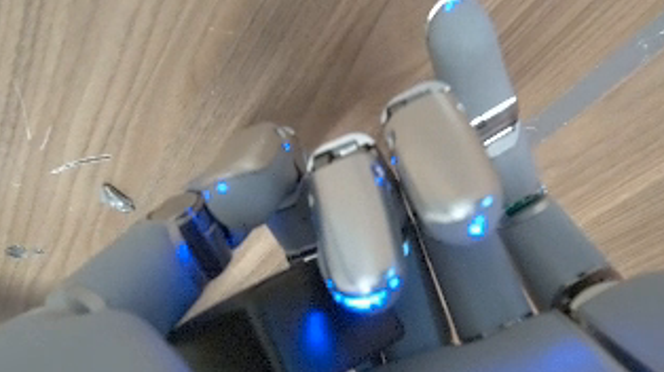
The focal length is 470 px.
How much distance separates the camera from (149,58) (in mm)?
224

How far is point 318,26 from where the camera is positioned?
21.5 cm

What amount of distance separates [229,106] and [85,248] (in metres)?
0.158

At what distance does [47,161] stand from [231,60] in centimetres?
12.3

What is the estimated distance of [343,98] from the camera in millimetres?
242

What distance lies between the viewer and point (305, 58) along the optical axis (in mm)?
225

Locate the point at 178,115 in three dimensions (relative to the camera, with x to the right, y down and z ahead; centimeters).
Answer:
(-7.7, -3.2, 24.8)

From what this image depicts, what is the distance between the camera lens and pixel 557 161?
27.5cm

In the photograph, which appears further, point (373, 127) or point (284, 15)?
point (373, 127)

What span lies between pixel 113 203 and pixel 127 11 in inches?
4.72

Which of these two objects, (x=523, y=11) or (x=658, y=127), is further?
(x=658, y=127)

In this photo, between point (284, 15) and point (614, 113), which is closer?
point (284, 15)

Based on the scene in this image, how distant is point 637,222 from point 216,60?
29.2 centimetres

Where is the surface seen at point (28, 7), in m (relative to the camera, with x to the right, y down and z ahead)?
(-0.123, -0.066, 0.206)

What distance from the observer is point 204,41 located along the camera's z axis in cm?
21.9

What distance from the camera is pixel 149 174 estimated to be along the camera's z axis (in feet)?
0.907

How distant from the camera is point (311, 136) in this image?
0.259 m

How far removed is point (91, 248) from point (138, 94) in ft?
0.443

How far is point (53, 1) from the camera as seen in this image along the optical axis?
0.672 ft

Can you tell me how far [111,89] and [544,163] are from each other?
0.237 m

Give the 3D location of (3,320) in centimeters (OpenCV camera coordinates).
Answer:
(-26.4, 10.1, 38.7)
